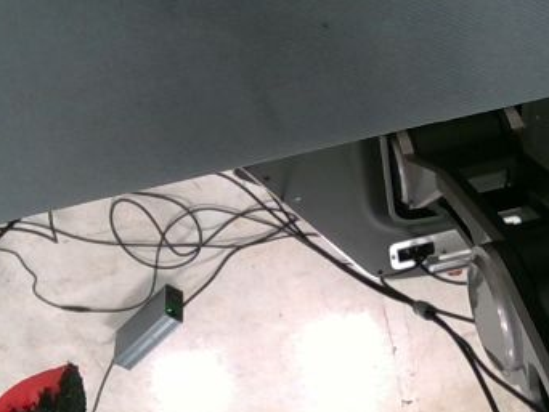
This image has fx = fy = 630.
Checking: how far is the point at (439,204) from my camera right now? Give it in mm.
824 mm, roughly.
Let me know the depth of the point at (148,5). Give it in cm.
Depth: 17.7 cm.
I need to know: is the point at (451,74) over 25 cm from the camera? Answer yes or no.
no
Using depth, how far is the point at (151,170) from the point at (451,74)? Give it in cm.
10.1 cm
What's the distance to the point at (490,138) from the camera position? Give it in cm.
I'd say 80.8 cm.
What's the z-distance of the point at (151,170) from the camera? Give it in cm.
I'd say 20.8 cm.
